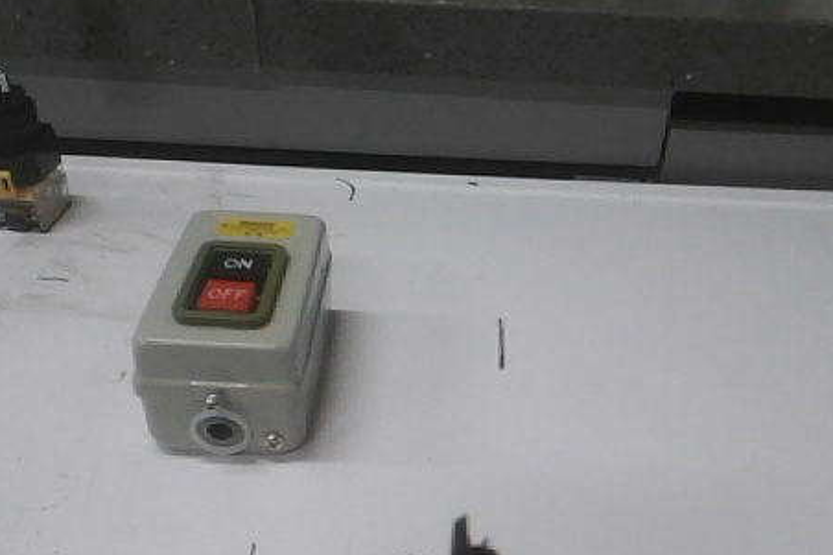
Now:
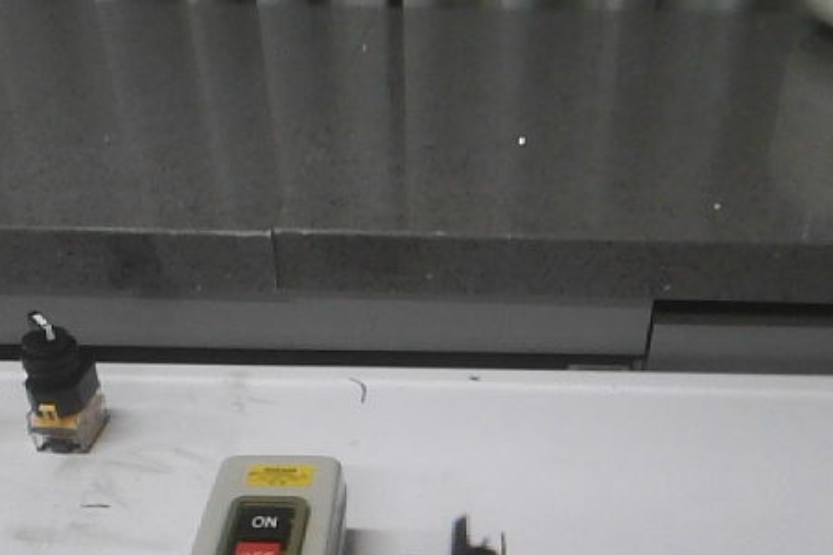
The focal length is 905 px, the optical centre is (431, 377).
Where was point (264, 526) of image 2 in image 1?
[237, 267]
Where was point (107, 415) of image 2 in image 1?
[70, 200]
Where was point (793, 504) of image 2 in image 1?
[817, 301]
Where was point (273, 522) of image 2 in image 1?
[248, 264]
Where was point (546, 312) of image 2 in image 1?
[554, 109]
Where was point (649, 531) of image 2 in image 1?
[661, 322]
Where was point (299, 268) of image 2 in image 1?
[283, 41]
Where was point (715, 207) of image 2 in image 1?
out of view
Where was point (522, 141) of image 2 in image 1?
out of view
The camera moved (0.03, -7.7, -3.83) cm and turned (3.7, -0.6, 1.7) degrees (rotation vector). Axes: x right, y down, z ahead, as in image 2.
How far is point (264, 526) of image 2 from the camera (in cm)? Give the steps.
In image 1: (237, 267)
Lens distortion: small
With the camera's turn undone = (237, 267) rotated by (-3.7, 0.6, -1.7) degrees = (246, 332)
Shift in y = 332 - 526 = -194 px
Pixels from centre = 332 - 377 = -45 px
Depth = (focal length * move down - pixels from centre * move ahead) / shift = (905 * (-7.7) - (-45) * (-3.83)) / (-194) = (-6968.5 - 172.35) / (-194) = -7140.85 / (-194) = 36.8 cm
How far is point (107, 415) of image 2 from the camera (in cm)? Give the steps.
In image 1: (70, 200)
Lens distortion: small
With the camera's turn undone = (70, 200) rotated by (-3.7, 0.6, -1.7) degrees = (80, 271)
Shift in y = 271 - 415 = -144 px
Pixels from centre = 271 - 377 = -106 px
Depth = (focal length * move down - pixels from centre * move ahead) / shift = (905 * (-7.7) - (-106) * (-3.83)) / (-144) = (-6968.5 - 405.98) / (-144) = -7374.48 / (-144) = 51.2 cm
